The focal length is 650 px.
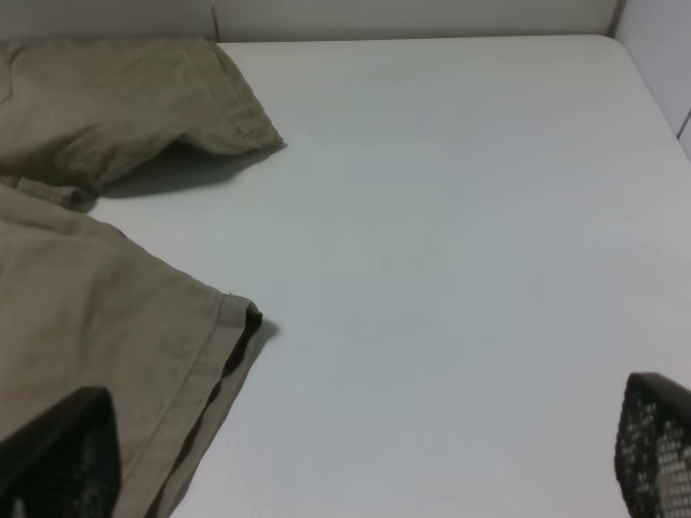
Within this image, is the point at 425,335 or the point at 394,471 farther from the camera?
the point at 425,335

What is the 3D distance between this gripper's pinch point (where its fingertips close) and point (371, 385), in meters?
0.289

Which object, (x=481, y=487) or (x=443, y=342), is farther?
(x=443, y=342)

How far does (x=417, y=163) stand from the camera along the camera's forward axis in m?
0.538

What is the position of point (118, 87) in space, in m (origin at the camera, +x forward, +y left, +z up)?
(0.590, 0.203, 0.158)

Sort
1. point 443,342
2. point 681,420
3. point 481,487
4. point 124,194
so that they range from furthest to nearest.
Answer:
point 124,194 → point 443,342 → point 481,487 → point 681,420

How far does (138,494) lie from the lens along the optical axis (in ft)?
1.176

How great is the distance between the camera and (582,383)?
0.405 m

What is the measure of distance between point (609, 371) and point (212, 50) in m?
0.450

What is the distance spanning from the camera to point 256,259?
47.1cm

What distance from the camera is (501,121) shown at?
57.3 centimetres

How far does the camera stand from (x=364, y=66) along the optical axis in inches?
24.73

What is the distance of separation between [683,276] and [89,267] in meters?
0.408

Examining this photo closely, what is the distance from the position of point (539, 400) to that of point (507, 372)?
25mm

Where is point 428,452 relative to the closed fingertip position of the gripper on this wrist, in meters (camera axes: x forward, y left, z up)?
(0.258, -0.044, -0.079)

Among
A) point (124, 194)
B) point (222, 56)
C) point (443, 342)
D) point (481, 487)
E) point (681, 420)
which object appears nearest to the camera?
point (681, 420)

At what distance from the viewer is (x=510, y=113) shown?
579 millimetres

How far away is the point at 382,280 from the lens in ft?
1.506

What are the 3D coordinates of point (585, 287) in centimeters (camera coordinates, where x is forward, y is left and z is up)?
(45.3, -16.8, -1.7)

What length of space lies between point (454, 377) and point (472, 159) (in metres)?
0.209

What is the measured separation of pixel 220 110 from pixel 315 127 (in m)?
0.084

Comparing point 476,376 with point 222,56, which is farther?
point 222,56

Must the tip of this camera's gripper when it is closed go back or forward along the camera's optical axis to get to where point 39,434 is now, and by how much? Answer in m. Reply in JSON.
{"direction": "back", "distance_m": 0.023}

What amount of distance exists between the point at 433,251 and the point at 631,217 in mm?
155

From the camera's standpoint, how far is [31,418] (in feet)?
1.259

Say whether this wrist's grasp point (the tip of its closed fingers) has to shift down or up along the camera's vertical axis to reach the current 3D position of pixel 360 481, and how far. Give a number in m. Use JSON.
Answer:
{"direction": "down", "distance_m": 0.092}

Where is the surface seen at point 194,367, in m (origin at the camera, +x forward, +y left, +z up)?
(0.407, 0.093, -0.065)
